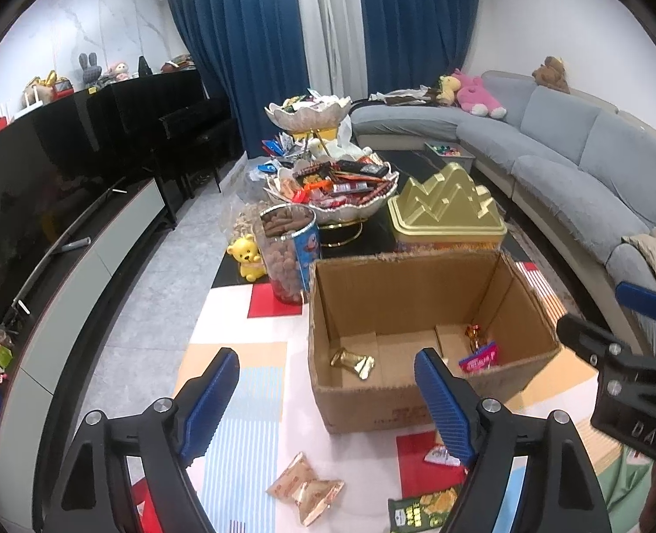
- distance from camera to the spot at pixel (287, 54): 186cm
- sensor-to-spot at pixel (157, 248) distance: 144cm
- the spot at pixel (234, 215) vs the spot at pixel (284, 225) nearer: The spot at pixel (284, 225)
